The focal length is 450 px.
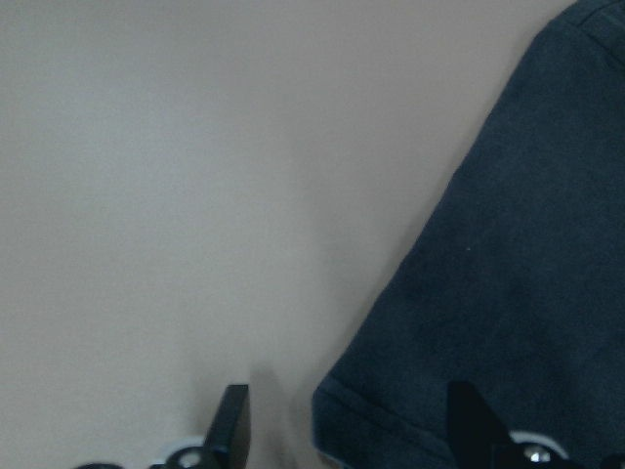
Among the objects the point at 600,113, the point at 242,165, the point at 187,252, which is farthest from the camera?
the point at 600,113

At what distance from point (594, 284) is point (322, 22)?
0.189m

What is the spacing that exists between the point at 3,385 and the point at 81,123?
118mm

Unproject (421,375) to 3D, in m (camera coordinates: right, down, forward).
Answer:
(0.042, 0.054, 0.177)

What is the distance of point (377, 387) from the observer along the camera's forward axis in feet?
0.570

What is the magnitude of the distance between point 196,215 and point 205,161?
1.11 inches

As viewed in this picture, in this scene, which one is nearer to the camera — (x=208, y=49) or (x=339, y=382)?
(x=339, y=382)

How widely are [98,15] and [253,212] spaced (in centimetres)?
14.6

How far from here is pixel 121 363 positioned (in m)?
0.167

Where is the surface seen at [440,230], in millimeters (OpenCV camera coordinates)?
(57, -3, 204)

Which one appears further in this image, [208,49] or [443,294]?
[208,49]

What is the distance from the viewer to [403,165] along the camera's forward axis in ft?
0.702

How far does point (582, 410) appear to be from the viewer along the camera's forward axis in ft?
0.567

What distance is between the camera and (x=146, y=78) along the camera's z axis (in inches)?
8.91

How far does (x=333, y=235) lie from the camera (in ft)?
0.639

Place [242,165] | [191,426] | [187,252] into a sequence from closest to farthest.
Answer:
[191,426] → [187,252] → [242,165]

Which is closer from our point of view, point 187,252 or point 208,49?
point 187,252

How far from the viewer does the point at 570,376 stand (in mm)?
178

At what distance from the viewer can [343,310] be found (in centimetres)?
18.1

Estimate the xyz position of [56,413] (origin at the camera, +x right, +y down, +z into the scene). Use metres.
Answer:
(-0.090, 0.062, 0.159)

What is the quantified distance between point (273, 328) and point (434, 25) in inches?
7.60

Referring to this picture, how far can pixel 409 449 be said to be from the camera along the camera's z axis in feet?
0.535
